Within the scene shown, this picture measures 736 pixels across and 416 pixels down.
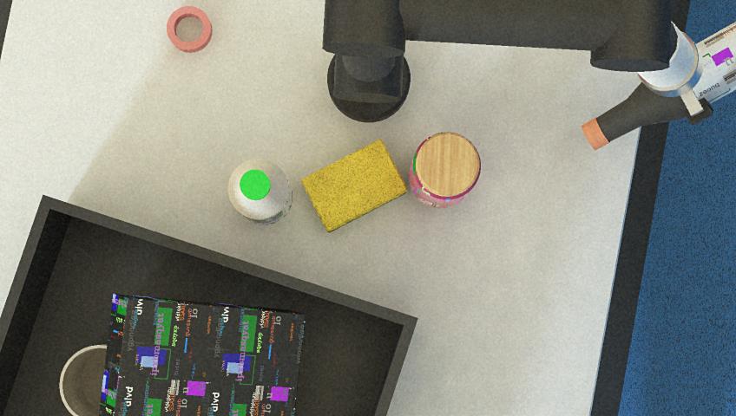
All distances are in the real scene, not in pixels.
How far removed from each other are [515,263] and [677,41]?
371mm

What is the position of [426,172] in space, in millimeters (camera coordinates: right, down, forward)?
(58, -36, 1533)

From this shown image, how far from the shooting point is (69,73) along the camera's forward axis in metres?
1.687

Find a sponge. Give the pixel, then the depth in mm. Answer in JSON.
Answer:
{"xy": [354, 185], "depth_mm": 1650}

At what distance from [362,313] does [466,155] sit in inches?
9.33

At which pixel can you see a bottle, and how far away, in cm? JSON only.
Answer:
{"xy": [670, 107], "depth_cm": 155.1}

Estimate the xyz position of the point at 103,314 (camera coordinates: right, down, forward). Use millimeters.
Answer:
(-286, 115, 1665)

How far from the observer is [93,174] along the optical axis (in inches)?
66.09

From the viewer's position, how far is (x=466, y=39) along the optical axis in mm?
1289

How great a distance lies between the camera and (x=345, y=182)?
165.1cm

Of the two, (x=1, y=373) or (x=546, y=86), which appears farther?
(x=546, y=86)

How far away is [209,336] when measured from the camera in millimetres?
1523

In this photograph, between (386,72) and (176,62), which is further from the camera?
(176,62)

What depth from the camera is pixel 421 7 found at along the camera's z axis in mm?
1263

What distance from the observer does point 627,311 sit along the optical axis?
8.148 feet

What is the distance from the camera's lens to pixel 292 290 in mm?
1668

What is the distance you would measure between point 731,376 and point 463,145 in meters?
0.485

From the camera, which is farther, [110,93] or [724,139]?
[724,139]

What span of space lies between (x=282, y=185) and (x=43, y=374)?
0.347 metres
